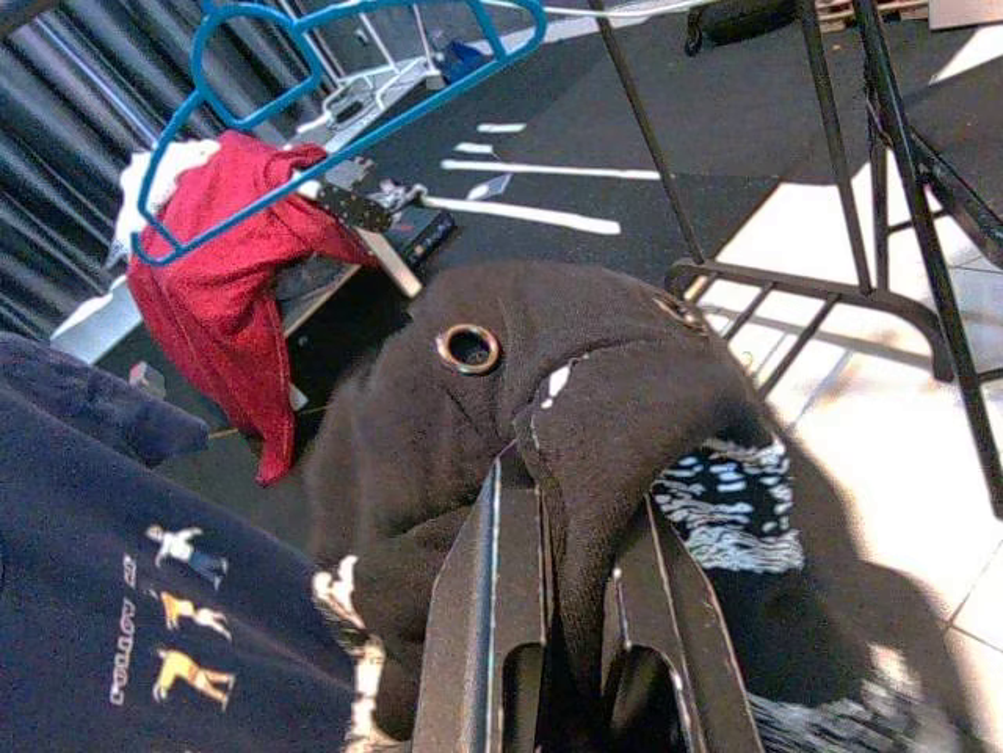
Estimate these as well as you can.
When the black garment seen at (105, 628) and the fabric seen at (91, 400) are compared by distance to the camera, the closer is the black garment.
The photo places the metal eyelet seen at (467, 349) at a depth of twelve centimetres.
